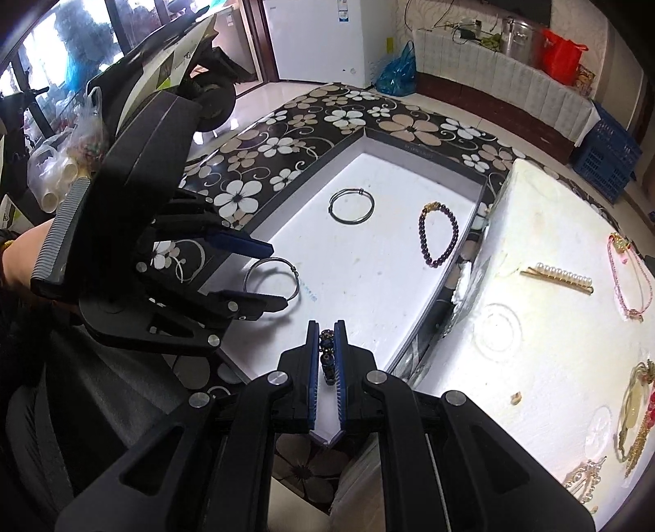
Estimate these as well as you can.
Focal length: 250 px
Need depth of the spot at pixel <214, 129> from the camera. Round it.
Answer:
123 cm
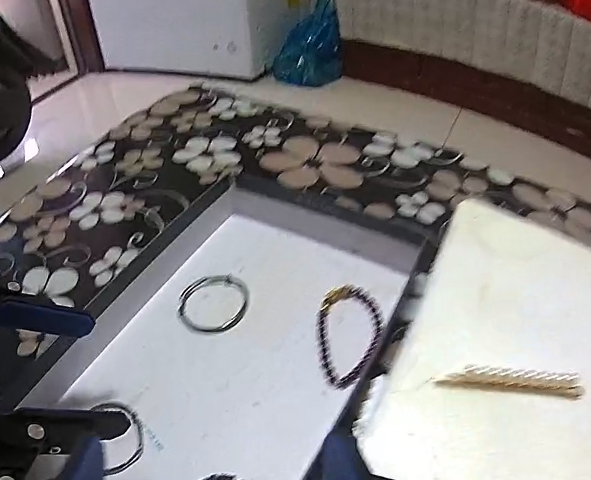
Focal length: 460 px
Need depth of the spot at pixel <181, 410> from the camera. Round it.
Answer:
25 cm
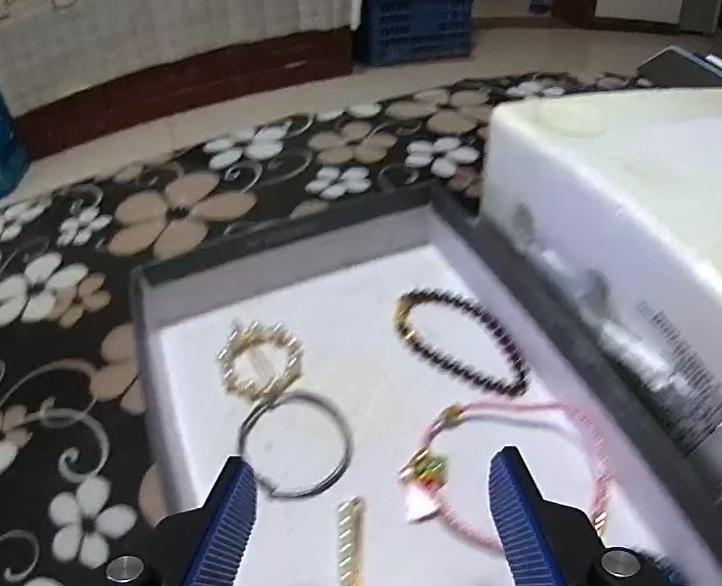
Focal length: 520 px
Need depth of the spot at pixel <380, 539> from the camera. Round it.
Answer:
18 cm
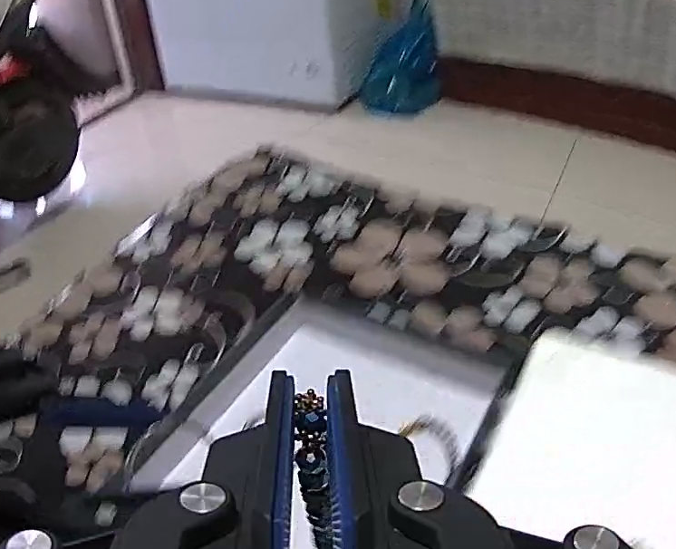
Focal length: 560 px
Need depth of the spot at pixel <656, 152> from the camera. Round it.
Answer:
145 cm
